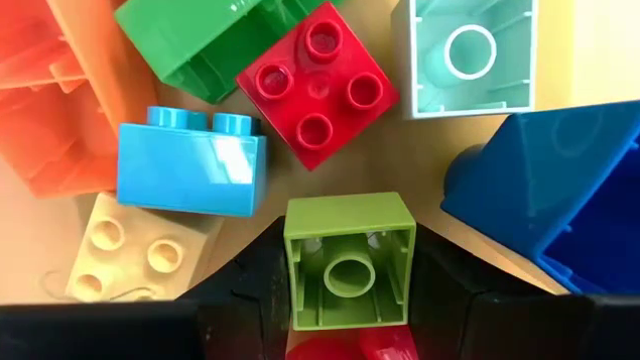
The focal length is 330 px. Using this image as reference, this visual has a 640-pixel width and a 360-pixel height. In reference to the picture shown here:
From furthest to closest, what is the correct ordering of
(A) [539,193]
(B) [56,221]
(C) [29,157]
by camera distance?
(B) [56,221]
(C) [29,157]
(A) [539,193]

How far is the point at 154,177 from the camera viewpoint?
75 mm

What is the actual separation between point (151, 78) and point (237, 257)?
0.07 m

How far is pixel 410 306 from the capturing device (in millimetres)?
90

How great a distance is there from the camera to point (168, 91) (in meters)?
0.10

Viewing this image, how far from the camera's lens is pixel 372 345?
0.322 ft

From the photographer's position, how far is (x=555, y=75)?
0.11 metres

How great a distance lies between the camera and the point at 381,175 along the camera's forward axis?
108mm

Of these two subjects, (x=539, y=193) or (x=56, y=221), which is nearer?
(x=539, y=193)

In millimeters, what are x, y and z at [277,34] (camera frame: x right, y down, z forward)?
(-12, -43, 96)

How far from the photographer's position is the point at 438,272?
0.240 feet

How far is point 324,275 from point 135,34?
71 millimetres

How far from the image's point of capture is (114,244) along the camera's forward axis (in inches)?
3.47

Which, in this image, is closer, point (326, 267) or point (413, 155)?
point (326, 267)

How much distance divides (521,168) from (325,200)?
0.161 feet

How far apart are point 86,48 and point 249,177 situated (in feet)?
0.15

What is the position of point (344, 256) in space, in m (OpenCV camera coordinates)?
(0.006, 0.019, 0.083)

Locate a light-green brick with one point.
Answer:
(349, 263)
